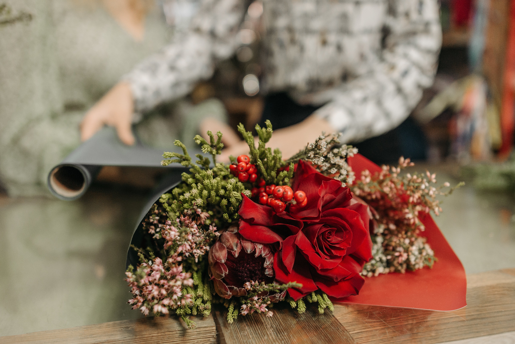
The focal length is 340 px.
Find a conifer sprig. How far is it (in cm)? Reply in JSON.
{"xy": [267, 156], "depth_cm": 30.5}
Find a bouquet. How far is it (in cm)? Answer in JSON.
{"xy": [277, 229], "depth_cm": 28.5}
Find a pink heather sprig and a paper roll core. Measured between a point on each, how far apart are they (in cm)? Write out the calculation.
Pink heather sprig: pixel (399, 217), depth ≈ 34.0 cm
Paper roll core: pixel (67, 181), depth ≈ 35.0 cm
Gap in the image plane ≈ 33.8 cm
Depth gap = 35.0 − 34.0 = 1.0 cm
Distance = √(gap in the image plane² + depth gap²) = √(33.8² + 1.0²) = 33.8 cm
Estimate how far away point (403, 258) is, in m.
0.323
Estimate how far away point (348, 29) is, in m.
0.486
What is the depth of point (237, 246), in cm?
26.5
